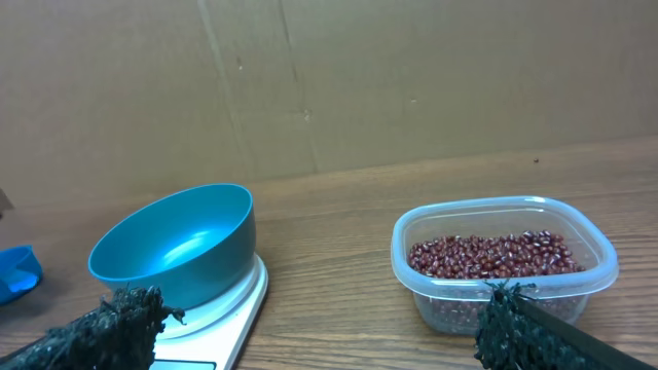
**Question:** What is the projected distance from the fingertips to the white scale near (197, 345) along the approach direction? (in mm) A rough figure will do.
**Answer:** ~140 millimetres

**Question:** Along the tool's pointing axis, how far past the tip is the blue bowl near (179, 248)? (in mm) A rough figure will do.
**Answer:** ~264 millimetres

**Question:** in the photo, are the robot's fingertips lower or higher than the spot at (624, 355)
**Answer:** Higher

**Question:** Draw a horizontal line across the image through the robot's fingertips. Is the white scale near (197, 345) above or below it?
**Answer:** Below

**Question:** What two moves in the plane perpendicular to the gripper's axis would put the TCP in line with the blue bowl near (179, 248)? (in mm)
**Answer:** Left: 181 millimetres / down: 170 millimetres

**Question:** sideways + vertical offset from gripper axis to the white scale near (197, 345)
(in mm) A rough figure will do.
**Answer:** Left: 117 millimetres / down: 187 millimetres

